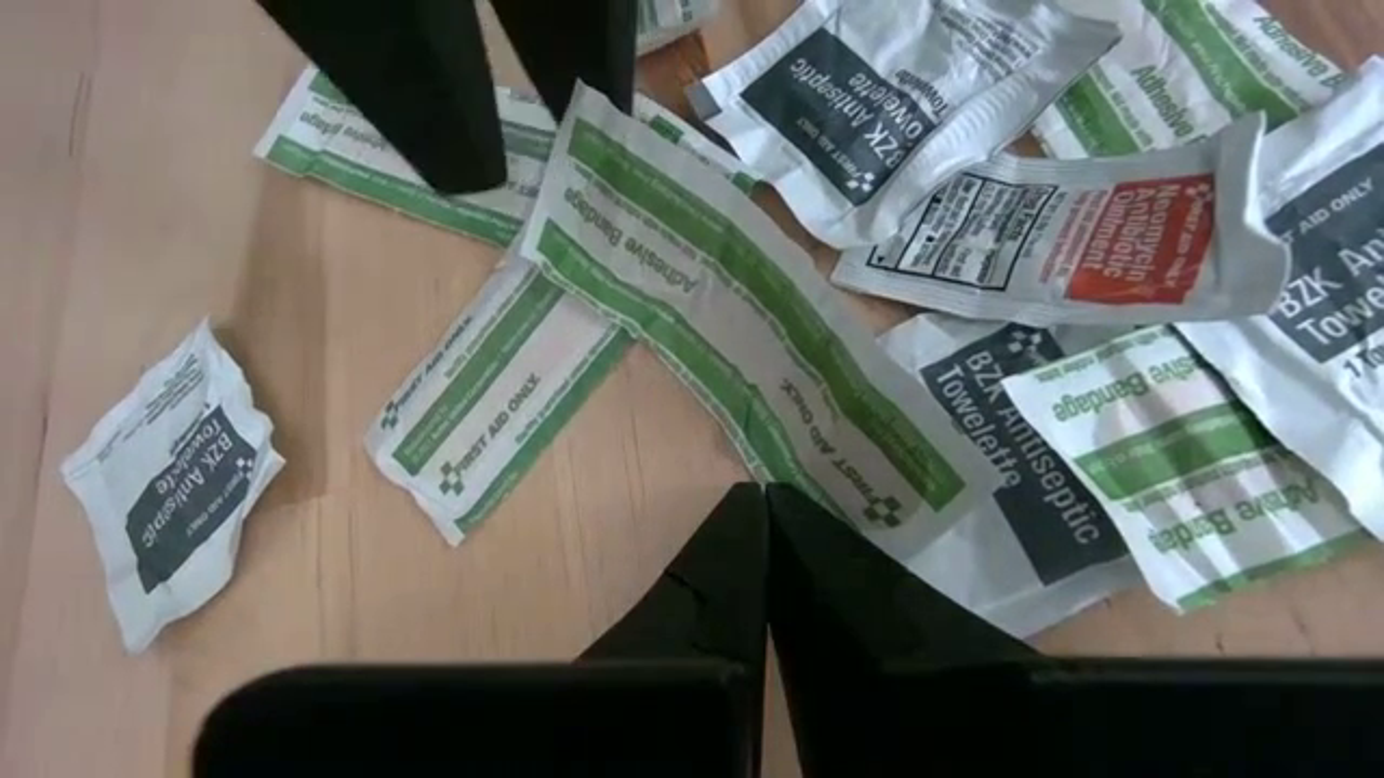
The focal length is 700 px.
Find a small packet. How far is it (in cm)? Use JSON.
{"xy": [1233, 517], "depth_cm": 8.8}
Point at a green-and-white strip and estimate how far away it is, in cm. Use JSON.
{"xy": [684, 266], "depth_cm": 11.6}
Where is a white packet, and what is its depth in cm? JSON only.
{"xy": [169, 472], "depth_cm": 14.5}
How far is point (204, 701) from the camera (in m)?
0.13
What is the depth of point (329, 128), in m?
0.16
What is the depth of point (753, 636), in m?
0.06
